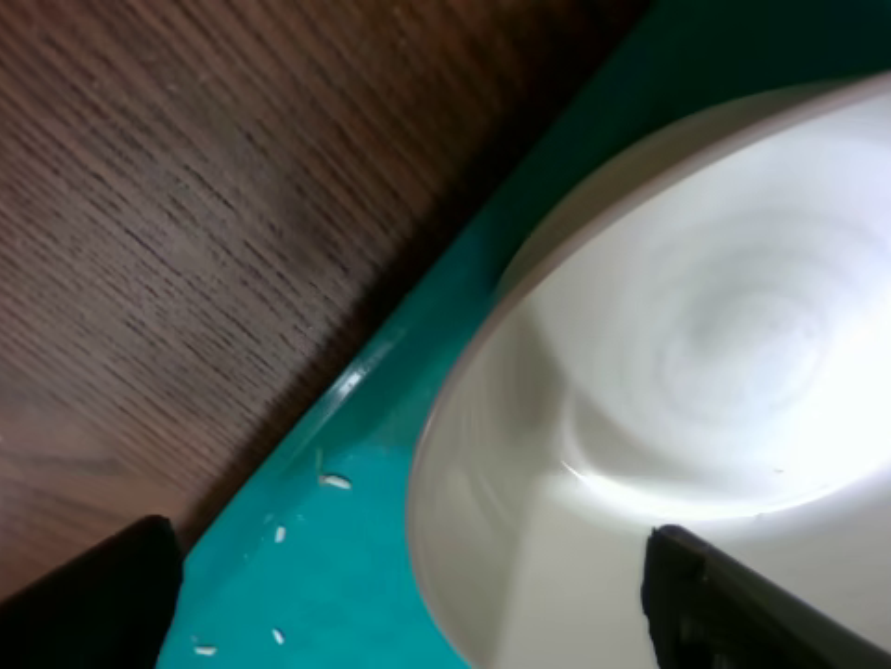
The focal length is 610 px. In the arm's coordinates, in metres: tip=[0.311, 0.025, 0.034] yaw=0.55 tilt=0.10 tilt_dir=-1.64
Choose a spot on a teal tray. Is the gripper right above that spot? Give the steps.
Teal tray: pixel (320, 586)
Spot straight below the gripper: (409, 538)
Error right in the image ≈ -0.026 m
Error up in the image ≈ -0.066 m
Image right, in the arm's axes = (cos(yaw), sin(yaw)) = (cos(0.55), sin(0.55)) = (0.853, 0.523)
Image up, in the arm's axes = (-sin(yaw), cos(yaw)) = (-0.523, 0.853)
Move = error right * image right + error up * image up = -0.026 * (0.853, 0.523) + (-0.066) * (-0.523, 0.853) = (0.012, -0.070) m
Goal = tip + move = (0.311, 0.025) + (0.012, -0.070) = (0.323, -0.045) m
Length of the move = sqrt(0.012^2 + (-0.070)^2) = 0.071 m
Lined up (within 0.02 m)? 0.071 >= 0.02, so no
